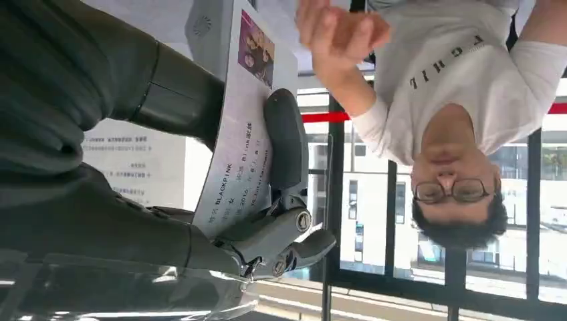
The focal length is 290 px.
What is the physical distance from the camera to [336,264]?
11.244 ft

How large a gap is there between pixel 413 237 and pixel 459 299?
71.1 centimetres

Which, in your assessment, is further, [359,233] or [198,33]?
[359,233]

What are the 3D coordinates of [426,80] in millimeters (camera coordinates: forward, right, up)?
(725, 360, 207)

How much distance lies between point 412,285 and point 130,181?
329.5 cm

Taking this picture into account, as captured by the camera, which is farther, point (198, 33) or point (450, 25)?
point (198, 33)

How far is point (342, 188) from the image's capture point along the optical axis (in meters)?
3.327

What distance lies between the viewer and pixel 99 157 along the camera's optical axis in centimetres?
337.2

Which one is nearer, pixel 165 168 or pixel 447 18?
pixel 447 18

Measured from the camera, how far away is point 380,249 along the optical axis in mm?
3306

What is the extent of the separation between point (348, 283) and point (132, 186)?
2.695 meters

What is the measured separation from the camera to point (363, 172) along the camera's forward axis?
11.177ft

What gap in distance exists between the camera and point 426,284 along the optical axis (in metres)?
3.027

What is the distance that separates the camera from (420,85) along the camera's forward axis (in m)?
0.733

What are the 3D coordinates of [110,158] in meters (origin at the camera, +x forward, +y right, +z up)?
(3.321, -2.004, 0.045)

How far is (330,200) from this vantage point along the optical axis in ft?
10.976

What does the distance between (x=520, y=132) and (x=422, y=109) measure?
218 mm
